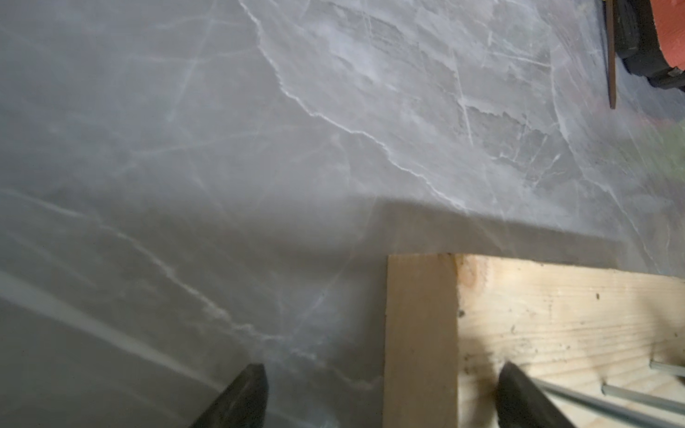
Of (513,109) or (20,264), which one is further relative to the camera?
(513,109)

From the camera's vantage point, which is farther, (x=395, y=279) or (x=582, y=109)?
(x=582, y=109)

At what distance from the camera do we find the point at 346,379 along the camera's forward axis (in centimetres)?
11.6

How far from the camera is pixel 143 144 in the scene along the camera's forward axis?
0.100 m

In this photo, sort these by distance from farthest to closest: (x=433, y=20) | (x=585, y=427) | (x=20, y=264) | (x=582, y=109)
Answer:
1. (x=582, y=109)
2. (x=433, y=20)
3. (x=585, y=427)
4. (x=20, y=264)

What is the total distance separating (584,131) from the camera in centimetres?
21.6

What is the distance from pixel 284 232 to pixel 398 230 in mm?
49

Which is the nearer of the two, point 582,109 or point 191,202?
point 191,202

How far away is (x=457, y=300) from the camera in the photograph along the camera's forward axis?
92 millimetres

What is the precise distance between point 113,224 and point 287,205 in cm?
4.8

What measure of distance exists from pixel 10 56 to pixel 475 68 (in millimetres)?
184

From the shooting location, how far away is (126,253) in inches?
3.75

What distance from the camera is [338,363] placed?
116 millimetres

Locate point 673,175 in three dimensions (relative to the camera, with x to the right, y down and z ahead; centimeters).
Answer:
(34.3, -3.8, 28.7)

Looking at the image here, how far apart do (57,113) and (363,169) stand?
3.67 inches

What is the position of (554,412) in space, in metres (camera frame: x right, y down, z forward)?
(0.050, 0.044, 0.069)

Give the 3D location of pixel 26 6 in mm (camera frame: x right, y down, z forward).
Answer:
(-84, -52, 93)

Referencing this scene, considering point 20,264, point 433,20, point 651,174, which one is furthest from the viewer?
point 651,174

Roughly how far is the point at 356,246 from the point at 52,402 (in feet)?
0.298

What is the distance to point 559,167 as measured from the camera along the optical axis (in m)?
0.195

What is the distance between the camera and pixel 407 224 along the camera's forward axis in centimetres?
13.6

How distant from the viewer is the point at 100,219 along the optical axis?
0.094 meters

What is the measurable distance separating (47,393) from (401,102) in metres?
0.146
